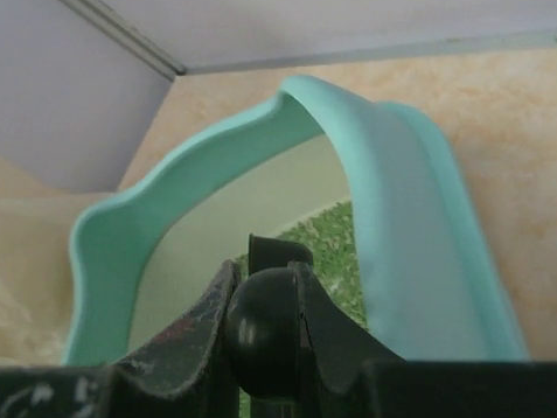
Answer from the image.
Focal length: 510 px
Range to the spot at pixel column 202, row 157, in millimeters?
About 395 millimeters from the camera.
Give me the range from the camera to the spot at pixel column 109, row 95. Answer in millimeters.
I'd estimate 851 millimeters.
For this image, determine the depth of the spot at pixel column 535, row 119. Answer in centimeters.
About 38.7 centimeters.
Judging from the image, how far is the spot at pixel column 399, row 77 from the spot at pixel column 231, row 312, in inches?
Just about 17.9 inches.
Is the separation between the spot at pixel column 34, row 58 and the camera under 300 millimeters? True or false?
false
